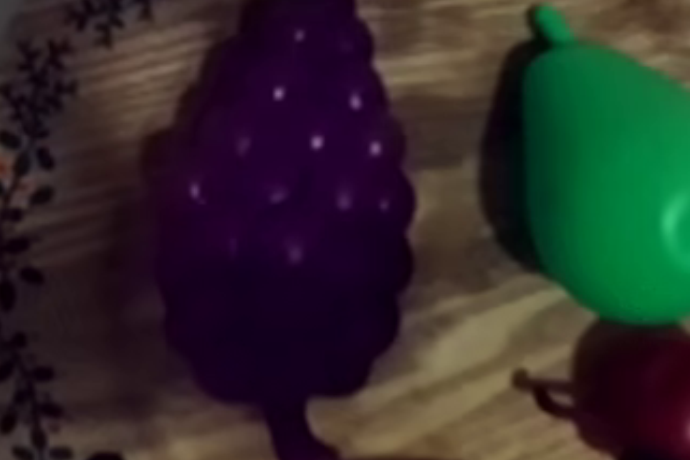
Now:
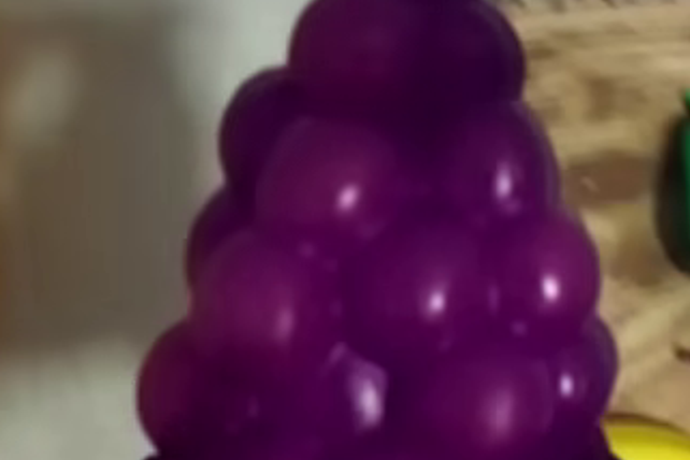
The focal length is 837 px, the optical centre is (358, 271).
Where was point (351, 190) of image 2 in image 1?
moved
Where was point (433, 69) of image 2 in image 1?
moved
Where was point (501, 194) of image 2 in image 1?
moved
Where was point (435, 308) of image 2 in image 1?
moved
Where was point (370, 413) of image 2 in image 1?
moved
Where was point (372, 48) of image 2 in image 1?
moved
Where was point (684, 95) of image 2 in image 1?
[532, 15]
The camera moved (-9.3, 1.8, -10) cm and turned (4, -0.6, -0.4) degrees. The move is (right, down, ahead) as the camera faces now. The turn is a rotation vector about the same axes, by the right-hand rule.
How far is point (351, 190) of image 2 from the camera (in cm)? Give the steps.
Same point in image 1: it moved, so can't triangulate
Depth ≈ 9.5 cm
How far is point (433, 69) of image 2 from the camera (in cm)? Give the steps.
Same point in image 1: it moved, so can't triangulate
Depth ≈ 10.1 cm
